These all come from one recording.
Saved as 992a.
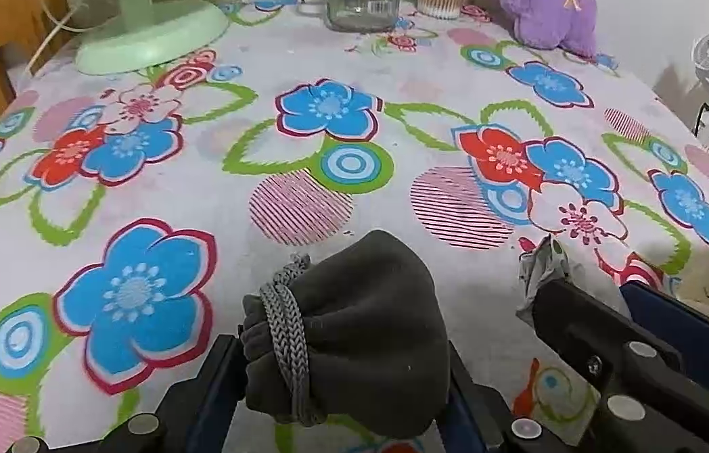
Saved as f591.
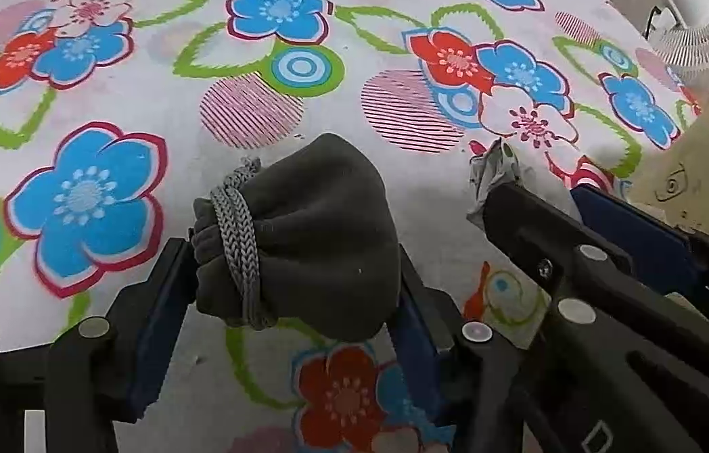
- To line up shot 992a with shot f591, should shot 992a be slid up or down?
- Up
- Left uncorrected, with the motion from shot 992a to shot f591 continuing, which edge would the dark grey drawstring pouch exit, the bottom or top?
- Top
